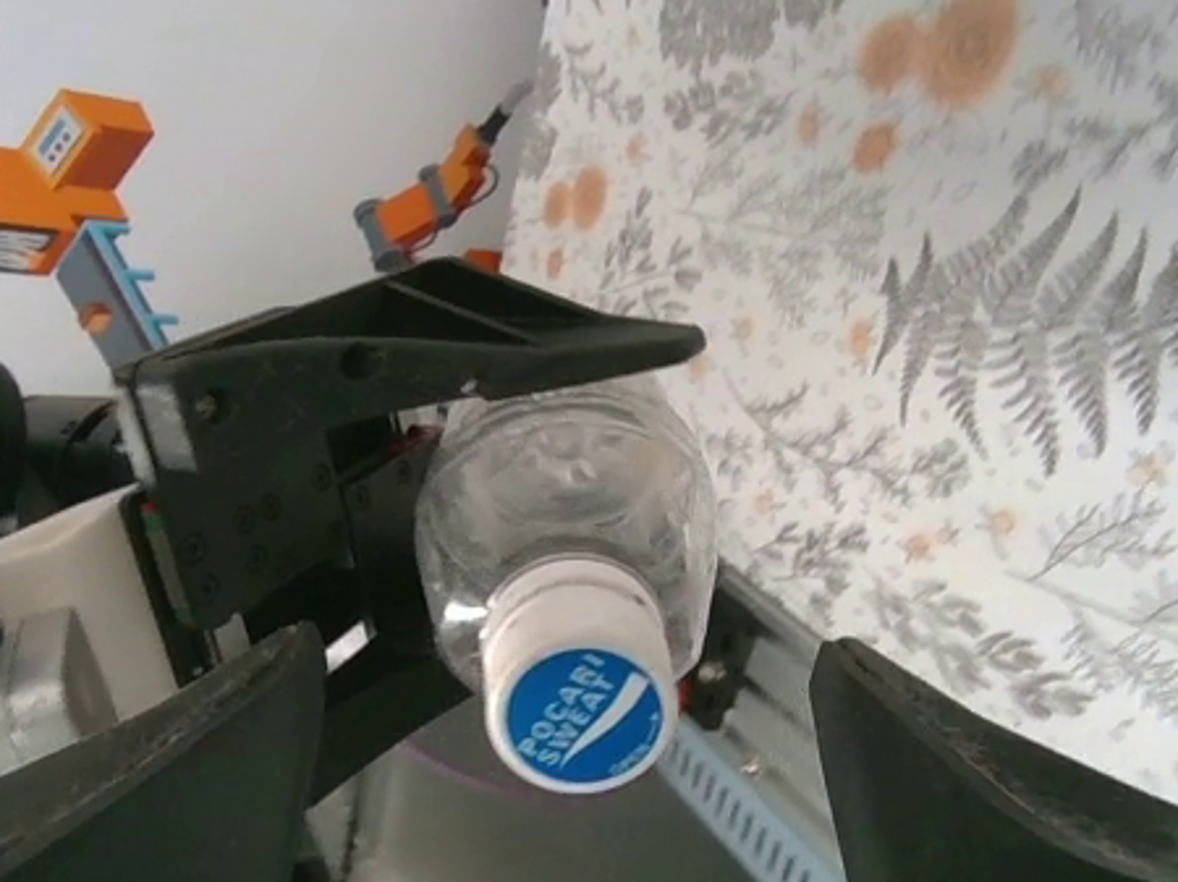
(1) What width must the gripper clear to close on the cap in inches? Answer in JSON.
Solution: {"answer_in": 1.1}
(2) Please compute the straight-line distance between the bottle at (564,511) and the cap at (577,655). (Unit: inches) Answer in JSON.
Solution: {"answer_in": 1.6}
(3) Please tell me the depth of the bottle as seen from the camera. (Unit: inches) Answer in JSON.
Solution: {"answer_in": 7.4}
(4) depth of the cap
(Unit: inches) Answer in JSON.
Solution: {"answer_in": 6.0}
